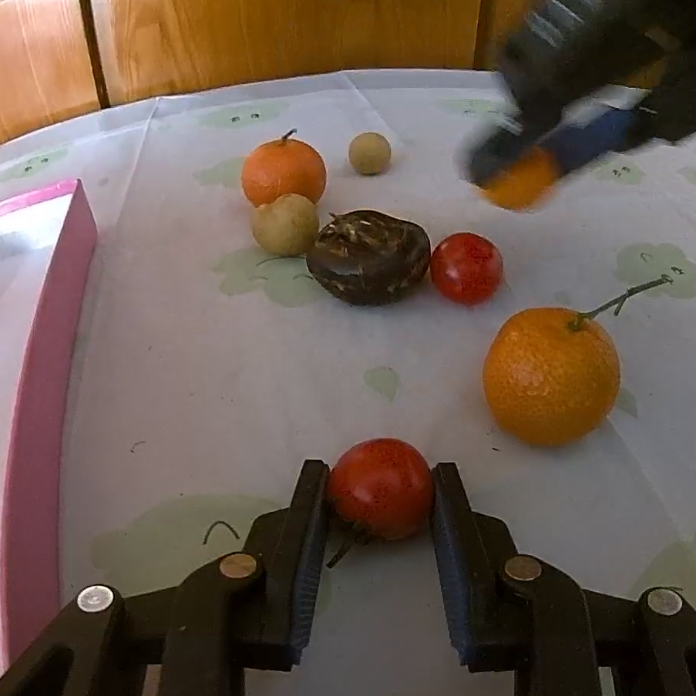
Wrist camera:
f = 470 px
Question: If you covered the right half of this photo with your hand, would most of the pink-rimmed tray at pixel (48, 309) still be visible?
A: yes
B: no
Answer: A

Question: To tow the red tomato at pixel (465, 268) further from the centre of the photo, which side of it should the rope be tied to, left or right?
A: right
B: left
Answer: A

